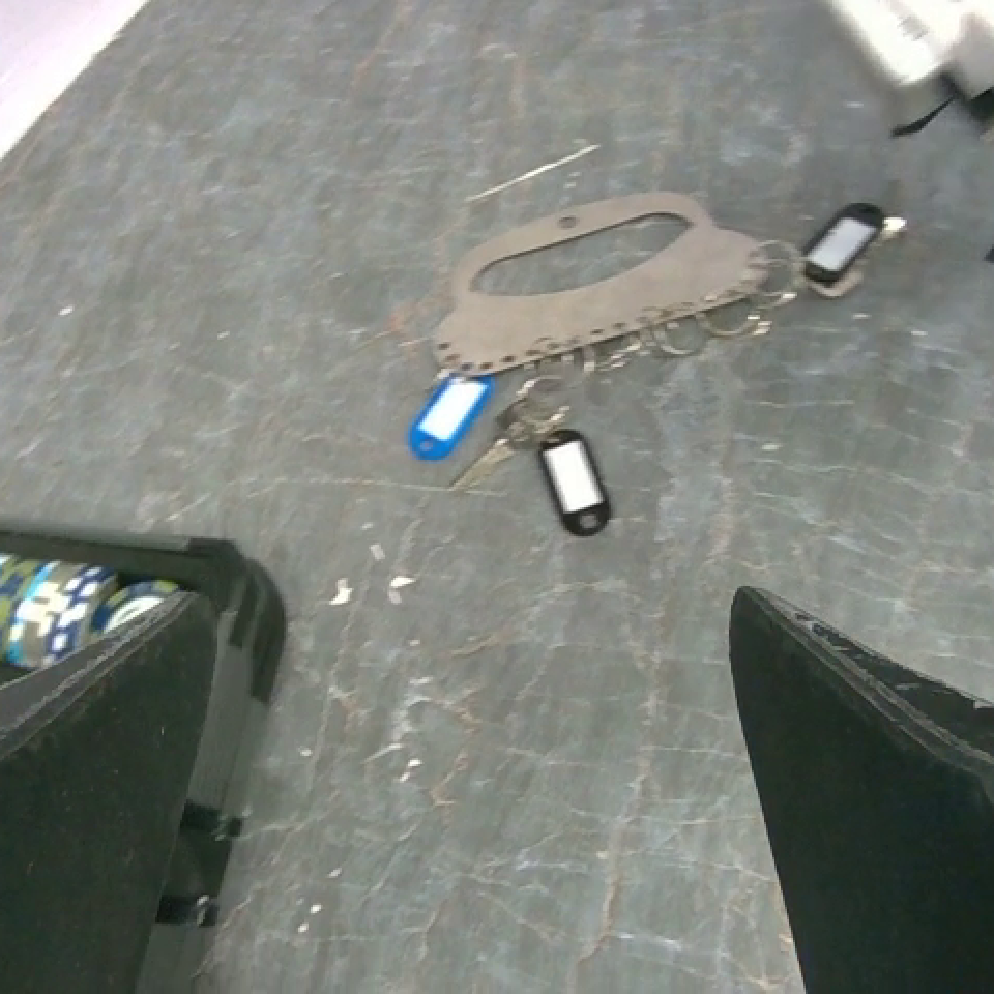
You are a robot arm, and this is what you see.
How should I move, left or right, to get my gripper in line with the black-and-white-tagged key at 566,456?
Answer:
Right.
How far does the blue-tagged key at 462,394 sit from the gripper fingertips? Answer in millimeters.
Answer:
About 252 millimeters.
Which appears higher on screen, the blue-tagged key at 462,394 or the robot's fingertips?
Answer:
The blue-tagged key at 462,394.
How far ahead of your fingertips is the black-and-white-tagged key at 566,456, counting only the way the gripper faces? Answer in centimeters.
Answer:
About 16.8 centimeters.
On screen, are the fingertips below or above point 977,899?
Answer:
Above.
